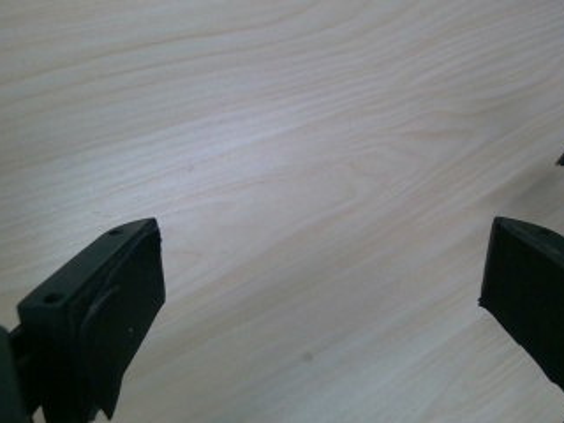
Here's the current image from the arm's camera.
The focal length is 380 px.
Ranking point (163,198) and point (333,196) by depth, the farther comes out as point (333,196).
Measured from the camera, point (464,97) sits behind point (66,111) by 3.7 inches.
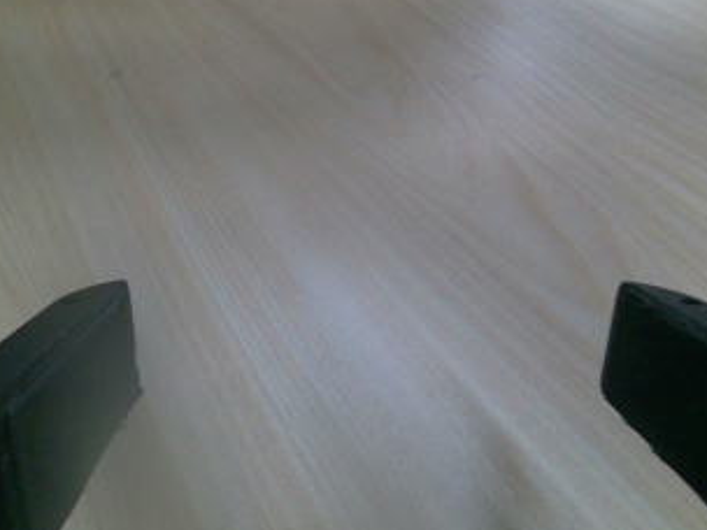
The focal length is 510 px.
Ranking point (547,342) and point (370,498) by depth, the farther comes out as point (547,342).
